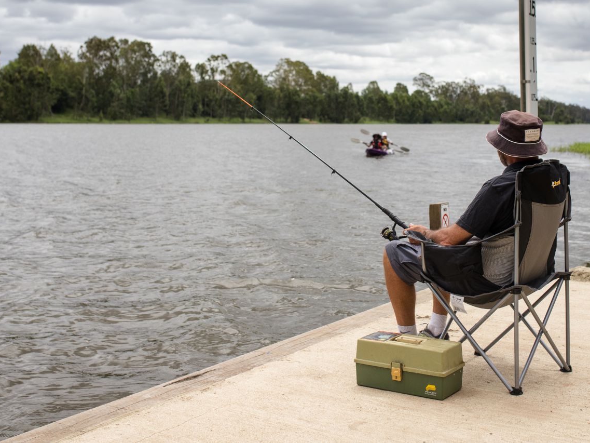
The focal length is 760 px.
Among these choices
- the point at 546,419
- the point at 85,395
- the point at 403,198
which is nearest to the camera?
the point at 546,419

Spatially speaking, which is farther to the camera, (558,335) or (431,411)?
(558,335)

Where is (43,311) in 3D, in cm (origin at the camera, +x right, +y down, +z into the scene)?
(-301, 107, 912)

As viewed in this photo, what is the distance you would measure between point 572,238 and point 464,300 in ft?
35.6

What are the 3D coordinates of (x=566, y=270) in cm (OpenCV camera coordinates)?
(176, 32, 486)

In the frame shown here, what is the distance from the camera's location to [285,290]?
10077 millimetres

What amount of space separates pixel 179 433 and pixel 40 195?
20.7 m

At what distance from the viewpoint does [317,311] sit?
349 inches

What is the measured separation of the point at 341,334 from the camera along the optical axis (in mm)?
5899

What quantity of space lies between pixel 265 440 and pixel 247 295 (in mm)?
5911

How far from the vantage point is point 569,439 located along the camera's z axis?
3793 mm

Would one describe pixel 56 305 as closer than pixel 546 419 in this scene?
No

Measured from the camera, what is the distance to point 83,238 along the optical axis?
14942mm

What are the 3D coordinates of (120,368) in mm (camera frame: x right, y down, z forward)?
(-1580, 1331, 6896)

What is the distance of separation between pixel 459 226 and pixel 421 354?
807 millimetres

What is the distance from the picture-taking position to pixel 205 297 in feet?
31.7

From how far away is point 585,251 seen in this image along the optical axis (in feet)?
41.9

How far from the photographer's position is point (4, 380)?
6.69 m

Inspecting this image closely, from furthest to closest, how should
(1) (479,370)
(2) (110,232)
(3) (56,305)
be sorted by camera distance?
(2) (110,232) → (3) (56,305) → (1) (479,370)

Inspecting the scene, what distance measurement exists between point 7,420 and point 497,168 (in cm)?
3415

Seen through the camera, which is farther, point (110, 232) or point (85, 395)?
point (110, 232)

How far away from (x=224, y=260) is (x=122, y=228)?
471 cm

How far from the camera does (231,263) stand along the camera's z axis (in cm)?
1207
